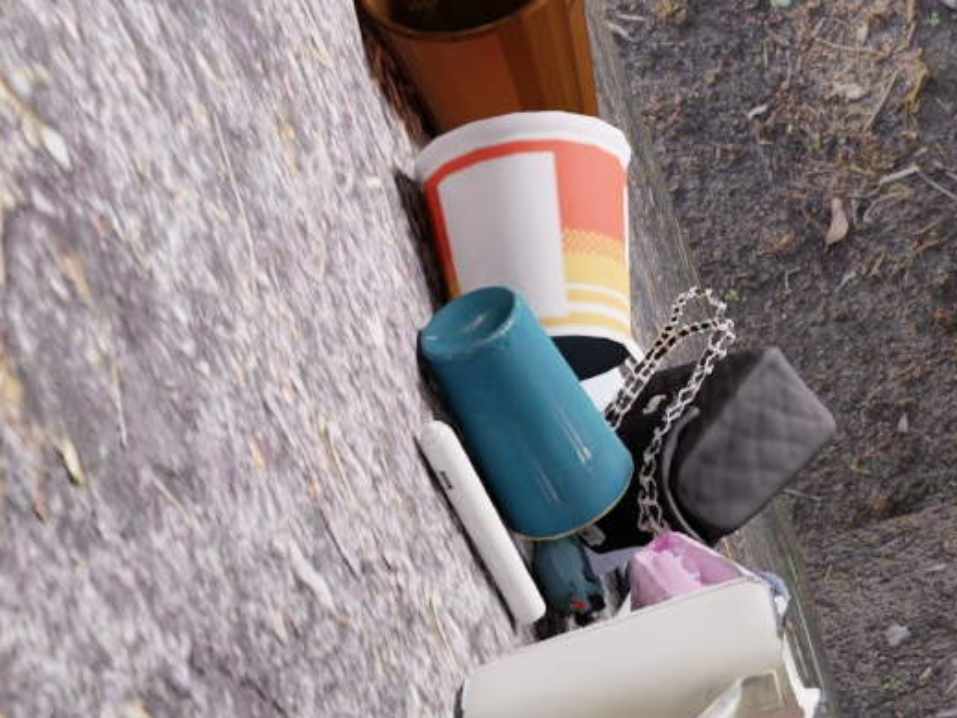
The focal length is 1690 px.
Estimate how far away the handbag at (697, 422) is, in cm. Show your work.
Opposite edges: (773, 347), (593, 546)
Physical size parallel to the image plane ≈ 15.4 cm
Apparent size = sqrt((773 - 593)^2 + (546 - 347)^2) = 268 px
Distance from the camera = focal length * physical size / apparent size = 1690 * 15.4 / 268 = 97.1 cm
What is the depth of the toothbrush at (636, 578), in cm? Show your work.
Opposite edges: (641, 548), (641, 608)
Physical size parallel to the image plane ≈ 3.8 cm
Apparent size = 608 - 548 = 60 px
Distance from the camera = focal length * physical size / apparent size = 1690 * 3.8 / 60 = 107.0 cm
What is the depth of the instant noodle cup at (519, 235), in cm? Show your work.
Opposite edges: (579, 113), (579, 379)
Physical size parallel to the image plane ≈ 15.1 cm
Apparent size = 379 - 113 = 266 px
Distance from the camera = focal length * physical size / apparent size = 1690 * 15.1 / 266 = 95.9 cm
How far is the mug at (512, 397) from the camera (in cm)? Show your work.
Opposite edges: (463, 295), (586, 527)
Physical size parallel to the image plane ≈ 13.9 cm
Apparent size = sqrt((586 - 463)^2 + (527 - 295)^2) = 263 px
Distance from the camera = focal length * physical size / apparent size = 1690 * 13.9 / 263 = 89.3 cm
